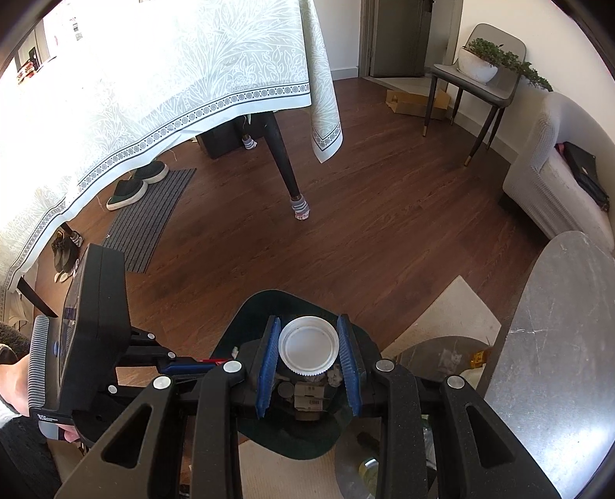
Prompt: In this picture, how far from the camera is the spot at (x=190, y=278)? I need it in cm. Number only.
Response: 70.5

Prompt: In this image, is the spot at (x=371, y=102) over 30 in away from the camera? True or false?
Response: true

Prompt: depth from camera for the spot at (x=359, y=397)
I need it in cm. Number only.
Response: 6.5

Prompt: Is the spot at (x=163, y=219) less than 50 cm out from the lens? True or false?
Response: false

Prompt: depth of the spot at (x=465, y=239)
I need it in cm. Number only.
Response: 73.6

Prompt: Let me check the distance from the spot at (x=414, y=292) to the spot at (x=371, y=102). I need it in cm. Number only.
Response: 134.6

